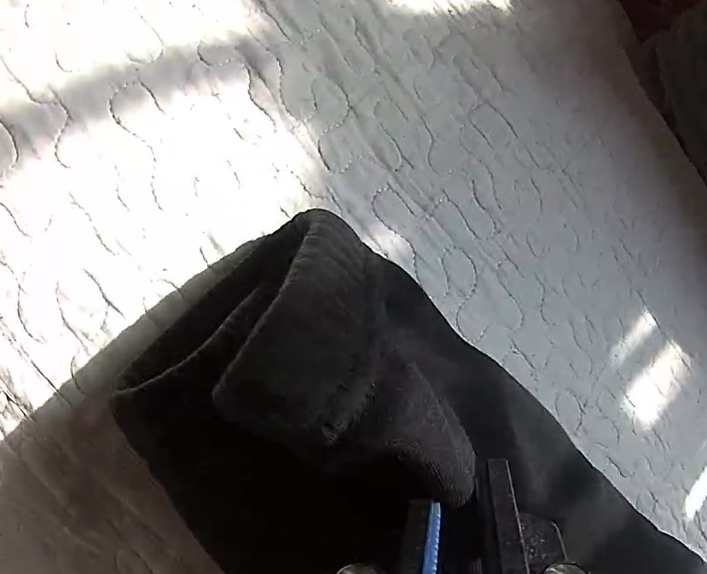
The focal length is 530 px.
> How far away does pixel 83,426 sit from the point where this was shot?
Options: 3.7 in | 6.5 in
6.5 in
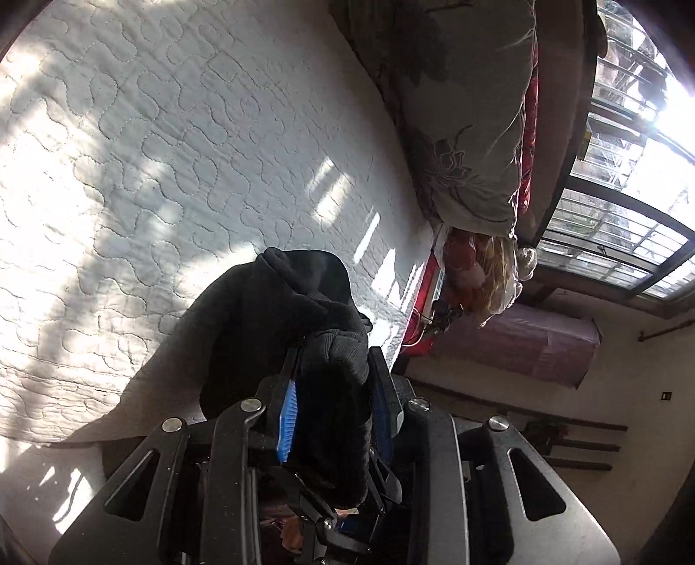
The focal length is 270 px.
> How far away does pixel 283,74 sit from the point where this was shot?
Options: 4.0 in | 7.2 in | 13.0 in | 23.4 in
7.2 in
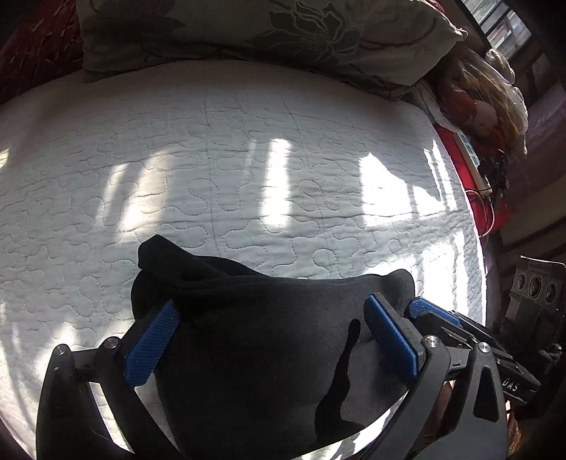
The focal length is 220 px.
> How far away does pixel 259,234 sit from the point where this was shot?
Options: 6.5 in | 30.1 in | 14.0 in
6.5 in
